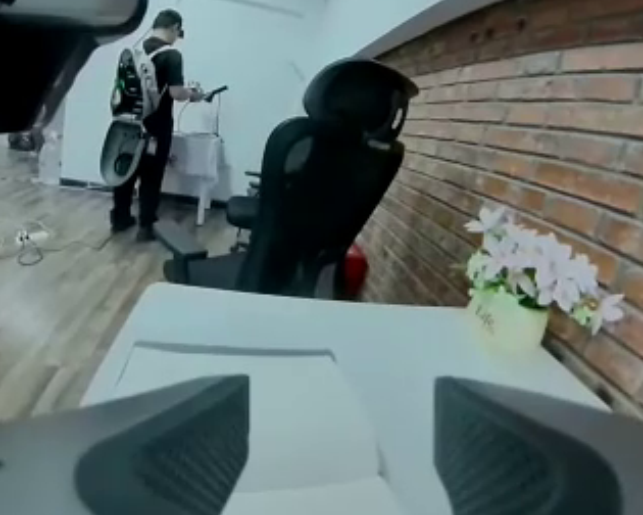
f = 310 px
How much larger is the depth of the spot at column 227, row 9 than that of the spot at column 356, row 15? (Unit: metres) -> roughly 0.942 meters
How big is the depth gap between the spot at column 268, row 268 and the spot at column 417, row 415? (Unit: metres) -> roughly 0.488 meters
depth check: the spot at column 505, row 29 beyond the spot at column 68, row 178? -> no
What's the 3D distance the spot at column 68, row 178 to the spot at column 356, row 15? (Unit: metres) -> roughly 3.248 meters
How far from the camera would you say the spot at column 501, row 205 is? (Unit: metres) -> roughly 0.616 meters
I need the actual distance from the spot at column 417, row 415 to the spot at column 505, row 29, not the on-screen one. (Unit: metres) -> roughly 0.883 meters
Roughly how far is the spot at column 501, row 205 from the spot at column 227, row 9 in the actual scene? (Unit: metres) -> roughly 3.175 meters
